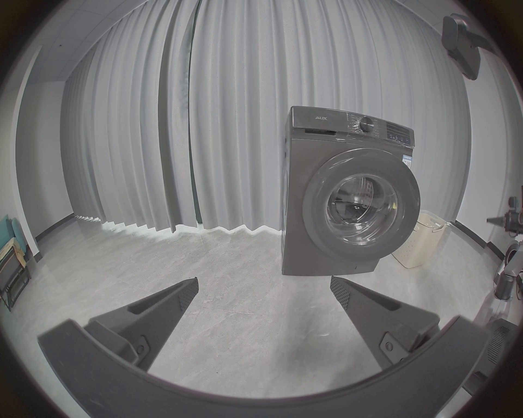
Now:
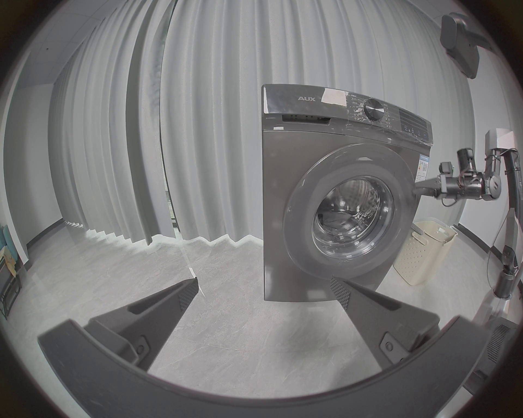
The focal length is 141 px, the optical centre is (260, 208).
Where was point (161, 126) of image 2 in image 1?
[190, 127]
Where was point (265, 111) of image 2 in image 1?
[293, 125]
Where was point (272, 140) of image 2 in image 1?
[296, 146]
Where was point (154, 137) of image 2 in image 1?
[183, 136]
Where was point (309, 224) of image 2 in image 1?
[321, 204]
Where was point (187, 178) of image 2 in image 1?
[212, 174]
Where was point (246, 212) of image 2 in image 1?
[262, 204]
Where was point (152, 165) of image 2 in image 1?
[180, 161]
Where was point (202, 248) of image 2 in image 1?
[222, 236]
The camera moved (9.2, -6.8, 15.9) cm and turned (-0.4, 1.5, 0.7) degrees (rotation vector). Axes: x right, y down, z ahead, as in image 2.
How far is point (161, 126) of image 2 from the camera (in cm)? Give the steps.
Same point in image 1: (190, 127)
Lens distortion: too large to triangulate
Depth: about 72.2 cm
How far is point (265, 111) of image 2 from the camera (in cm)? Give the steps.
Same point in image 1: (293, 125)
Lens distortion: too large to triangulate
Depth: about 29.6 cm
